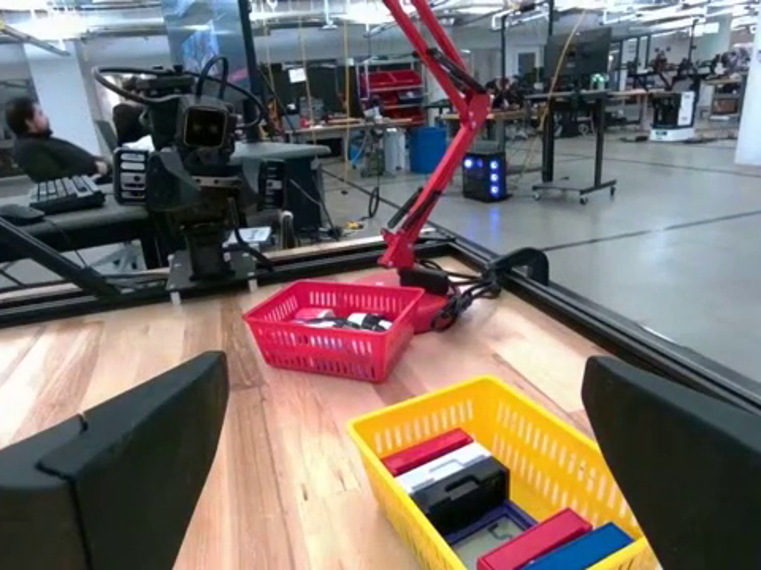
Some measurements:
How far left or right of the fingertips is the yellow basket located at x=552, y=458? Tell me briefly.
104 millimeters to the right, roughly.
Up or down, in the image from the gripper's camera, to point the fingers at the yellow basket? Tell me briefly.
Down, as the camera sees it.
How far is the yellow basket from where the picture was taken? Tell me briefly.
306 millimeters, roughly.
